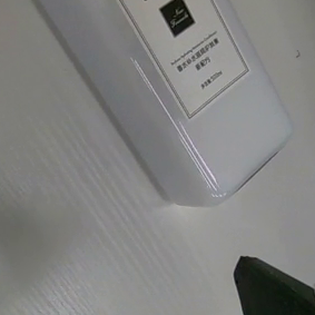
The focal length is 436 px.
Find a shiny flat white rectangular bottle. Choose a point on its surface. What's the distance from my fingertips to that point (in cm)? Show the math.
Where the fingertips would meet: at (113, 270), depth ≈ 14.9 cm
Shiny flat white rectangular bottle: at (150, 67), depth ≈ 20.7 cm
Forward = object depth − fingertip depth = 20.7 − 14.9 = 5.8 cm
Right of the fingertips ≈ 1.7 cm
Down from the fingertips ≈ -9.0 cm
Total distance = √(forward² + right² + down²) = √(5.8² + 1.7² + (-9.0)²) = 10.8 cm
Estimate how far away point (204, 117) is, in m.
0.215
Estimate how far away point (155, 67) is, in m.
0.206
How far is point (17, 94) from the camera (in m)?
0.220
